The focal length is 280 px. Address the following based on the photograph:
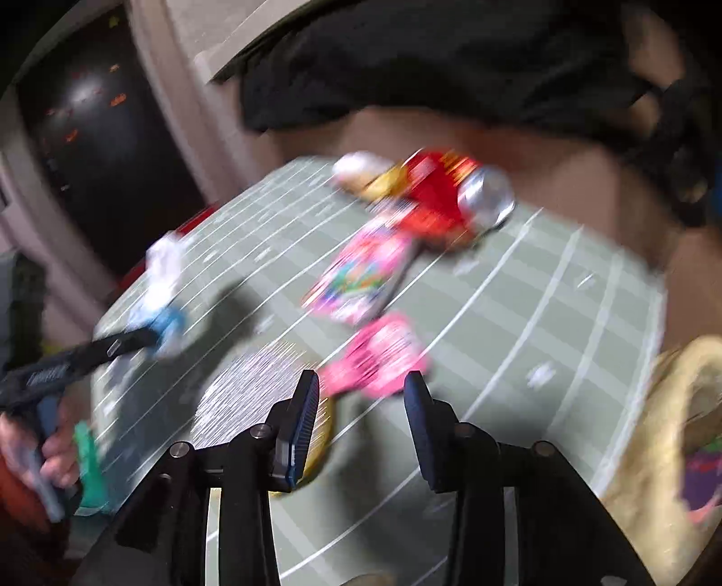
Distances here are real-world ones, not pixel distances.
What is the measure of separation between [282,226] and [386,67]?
226 mm

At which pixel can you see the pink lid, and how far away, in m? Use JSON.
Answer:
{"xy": [379, 352], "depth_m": 0.163}

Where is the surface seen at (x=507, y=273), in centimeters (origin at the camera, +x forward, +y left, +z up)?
(19.6, -11.7, 2.5)

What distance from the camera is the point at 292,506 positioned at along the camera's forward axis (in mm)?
129

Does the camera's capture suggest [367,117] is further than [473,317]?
Yes

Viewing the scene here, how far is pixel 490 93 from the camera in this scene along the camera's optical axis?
0.16 metres

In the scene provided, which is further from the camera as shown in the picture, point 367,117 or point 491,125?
point 367,117

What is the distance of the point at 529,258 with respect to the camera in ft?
0.65

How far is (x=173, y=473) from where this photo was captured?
51mm

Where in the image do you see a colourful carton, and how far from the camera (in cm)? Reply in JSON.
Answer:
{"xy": [361, 275], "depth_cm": 19.9}

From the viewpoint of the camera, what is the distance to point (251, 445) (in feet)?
0.22

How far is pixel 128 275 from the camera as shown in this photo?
160.2 centimetres

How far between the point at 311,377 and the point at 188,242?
0.42 metres

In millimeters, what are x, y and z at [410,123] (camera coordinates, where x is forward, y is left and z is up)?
(281, -62, 221)

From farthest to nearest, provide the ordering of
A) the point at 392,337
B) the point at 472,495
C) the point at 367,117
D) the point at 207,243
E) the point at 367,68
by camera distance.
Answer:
the point at 207,243 → the point at 367,117 → the point at 367,68 → the point at 392,337 → the point at 472,495

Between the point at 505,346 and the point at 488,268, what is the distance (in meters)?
0.07

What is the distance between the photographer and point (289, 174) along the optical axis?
450 mm

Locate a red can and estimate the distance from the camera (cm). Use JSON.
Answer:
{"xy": [451, 199], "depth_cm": 23.0}

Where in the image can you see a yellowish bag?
(668, 406)

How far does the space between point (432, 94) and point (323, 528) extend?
35.5 cm

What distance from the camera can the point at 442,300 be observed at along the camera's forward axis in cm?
19.7
